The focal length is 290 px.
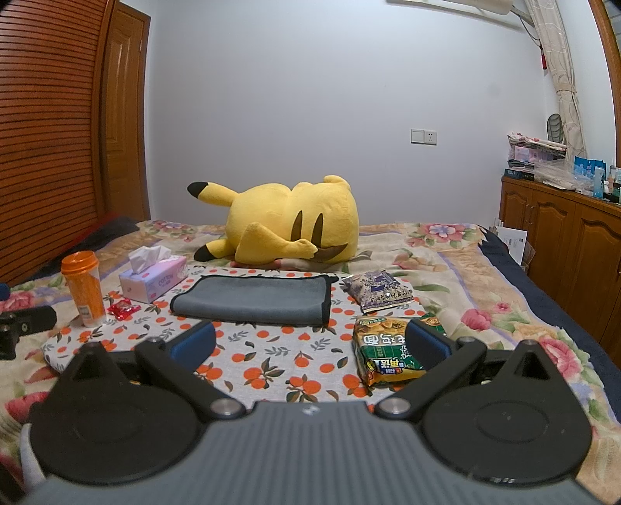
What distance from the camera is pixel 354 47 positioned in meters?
1.494

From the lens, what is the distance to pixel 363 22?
1.422 m

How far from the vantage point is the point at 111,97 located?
1.371 meters

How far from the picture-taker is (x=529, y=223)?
1.312m

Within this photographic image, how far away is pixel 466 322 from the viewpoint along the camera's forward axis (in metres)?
0.503

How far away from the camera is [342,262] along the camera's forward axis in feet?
2.713

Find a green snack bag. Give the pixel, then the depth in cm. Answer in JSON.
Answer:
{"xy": [384, 350], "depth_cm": 35.9}

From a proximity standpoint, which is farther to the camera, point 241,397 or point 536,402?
point 241,397

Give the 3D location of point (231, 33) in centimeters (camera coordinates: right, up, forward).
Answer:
(-56.0, 155.0, 151.8)

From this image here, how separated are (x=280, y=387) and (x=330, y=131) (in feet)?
5.452

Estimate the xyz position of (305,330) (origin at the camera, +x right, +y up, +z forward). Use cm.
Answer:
(-1.0, -12.9, 47.5)

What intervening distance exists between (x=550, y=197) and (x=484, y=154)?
64.0cm

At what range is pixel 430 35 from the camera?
4.542 ft

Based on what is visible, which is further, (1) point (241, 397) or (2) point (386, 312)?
(2) point (386, 312)

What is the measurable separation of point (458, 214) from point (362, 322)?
1663 millimetres

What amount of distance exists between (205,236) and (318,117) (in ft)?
3.614

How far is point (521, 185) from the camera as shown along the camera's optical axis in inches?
54.31

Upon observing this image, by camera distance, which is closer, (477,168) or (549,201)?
(549,201)
